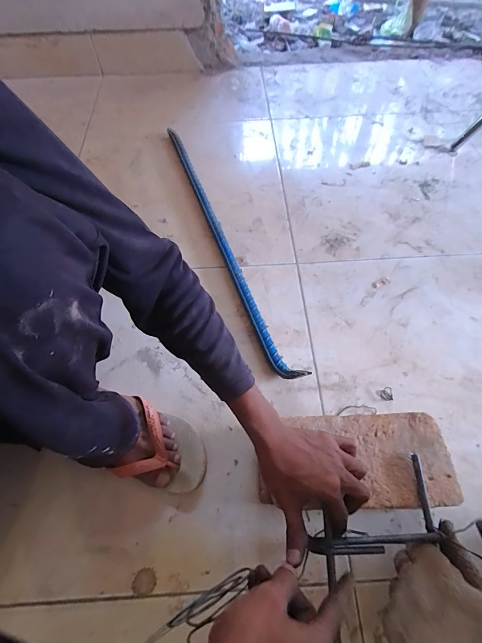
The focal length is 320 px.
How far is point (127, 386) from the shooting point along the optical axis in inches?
20.06

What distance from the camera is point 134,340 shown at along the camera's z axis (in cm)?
55.6

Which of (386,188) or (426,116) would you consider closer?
(386,188)

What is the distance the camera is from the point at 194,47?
0.88 meters

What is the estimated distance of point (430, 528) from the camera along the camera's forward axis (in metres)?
0.33

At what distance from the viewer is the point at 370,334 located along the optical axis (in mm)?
560

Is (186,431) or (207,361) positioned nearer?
(207,361)

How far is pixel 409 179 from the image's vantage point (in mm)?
723

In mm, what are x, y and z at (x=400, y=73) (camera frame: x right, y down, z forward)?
(479, -745, 949)

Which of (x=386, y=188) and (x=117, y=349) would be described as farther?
(x=386, y=188)

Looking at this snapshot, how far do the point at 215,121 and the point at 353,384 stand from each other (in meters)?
0.74

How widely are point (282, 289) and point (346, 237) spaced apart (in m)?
0.19

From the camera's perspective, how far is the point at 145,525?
0.42 meters

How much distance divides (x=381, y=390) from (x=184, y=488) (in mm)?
331

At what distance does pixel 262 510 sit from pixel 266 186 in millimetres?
648

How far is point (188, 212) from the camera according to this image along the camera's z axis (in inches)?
27.47

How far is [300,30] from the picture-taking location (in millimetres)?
1262

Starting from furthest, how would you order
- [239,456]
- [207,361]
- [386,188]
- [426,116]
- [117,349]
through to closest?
[426,116] → [386,188] → [117,349] → [239,456] → [207,361]

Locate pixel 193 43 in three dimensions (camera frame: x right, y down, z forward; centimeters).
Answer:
(-13.2, -76.5, 86.6)

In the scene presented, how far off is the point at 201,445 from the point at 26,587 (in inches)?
10.44

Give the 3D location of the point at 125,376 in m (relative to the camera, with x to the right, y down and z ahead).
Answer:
(-0.189, 0.090, 0.518)

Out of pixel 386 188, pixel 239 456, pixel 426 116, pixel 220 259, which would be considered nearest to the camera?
pixel 239 456

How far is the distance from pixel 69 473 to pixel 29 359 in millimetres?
382
